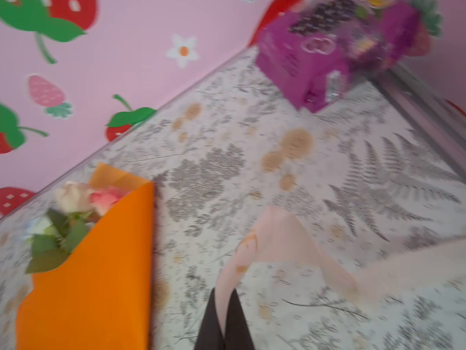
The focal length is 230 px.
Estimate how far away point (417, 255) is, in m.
0.215
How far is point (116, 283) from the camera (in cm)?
32.6
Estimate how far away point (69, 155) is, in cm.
58.0
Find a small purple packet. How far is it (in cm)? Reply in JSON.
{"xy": [335, 52], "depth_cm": 27.1}
